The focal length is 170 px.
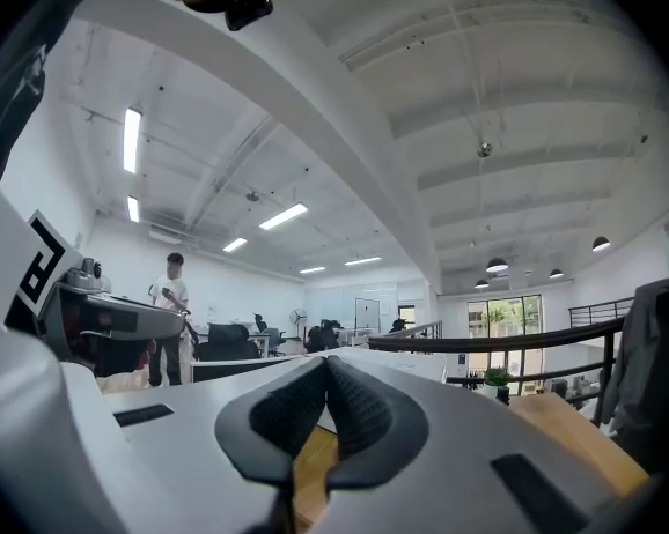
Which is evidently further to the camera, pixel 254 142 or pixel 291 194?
pixel 291 194

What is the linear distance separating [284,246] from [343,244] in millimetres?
2288

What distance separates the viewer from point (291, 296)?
7.476 m

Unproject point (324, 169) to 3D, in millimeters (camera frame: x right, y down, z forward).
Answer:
(-183, -1938, 3211)

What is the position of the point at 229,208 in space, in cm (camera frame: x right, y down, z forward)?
(-284.6, -161.2, 421.4)

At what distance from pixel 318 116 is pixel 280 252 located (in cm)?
665.0

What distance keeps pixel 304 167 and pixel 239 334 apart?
314.7 cm

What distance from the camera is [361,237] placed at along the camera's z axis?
6.054 meters

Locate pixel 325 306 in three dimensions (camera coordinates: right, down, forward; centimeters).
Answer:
(-35.2, 165.1, 710.8)

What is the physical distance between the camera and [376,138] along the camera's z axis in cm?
171.9

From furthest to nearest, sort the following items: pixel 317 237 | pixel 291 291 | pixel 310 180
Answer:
1. pixel 291 291
2. pixel 317 237
3. pixel 310 180

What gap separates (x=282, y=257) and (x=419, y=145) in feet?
20.640

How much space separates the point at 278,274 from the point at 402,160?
5.955 m

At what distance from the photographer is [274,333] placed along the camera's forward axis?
3.920 meters

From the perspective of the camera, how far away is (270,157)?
2.858 meters

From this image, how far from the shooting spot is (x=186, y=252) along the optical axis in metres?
4.969

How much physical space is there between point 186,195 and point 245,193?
1.588m

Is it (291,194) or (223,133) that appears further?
(291,194)

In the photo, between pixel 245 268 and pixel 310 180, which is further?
pixel 245 268

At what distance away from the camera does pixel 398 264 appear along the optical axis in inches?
257.21

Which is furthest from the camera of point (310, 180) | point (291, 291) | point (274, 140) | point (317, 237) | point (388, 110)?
point (291, 291)

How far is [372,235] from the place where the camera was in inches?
230.41

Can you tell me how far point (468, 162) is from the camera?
2754mm
